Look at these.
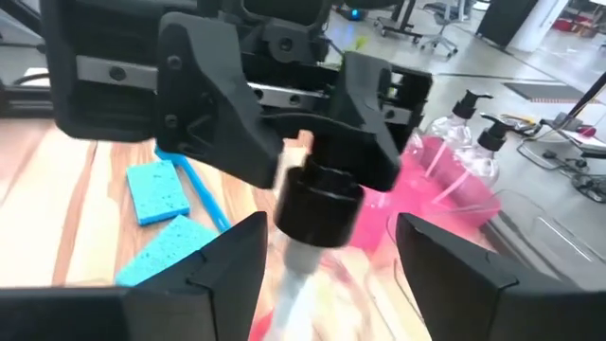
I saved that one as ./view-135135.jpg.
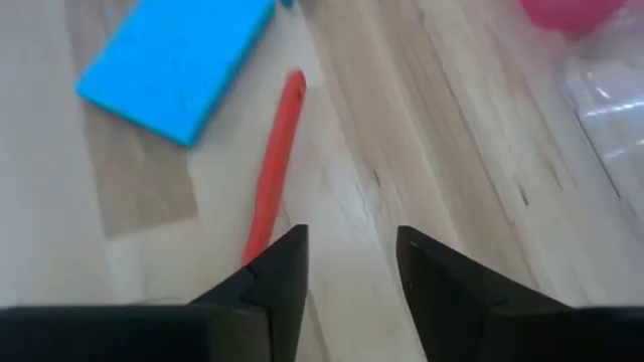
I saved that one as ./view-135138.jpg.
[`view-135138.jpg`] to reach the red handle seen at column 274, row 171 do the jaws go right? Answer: No.
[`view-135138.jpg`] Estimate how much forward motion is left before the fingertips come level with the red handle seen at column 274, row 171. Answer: 7.5 cm from the fingertips.
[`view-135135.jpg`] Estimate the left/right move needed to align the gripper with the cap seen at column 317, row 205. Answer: Maybe 0.6 cm left.
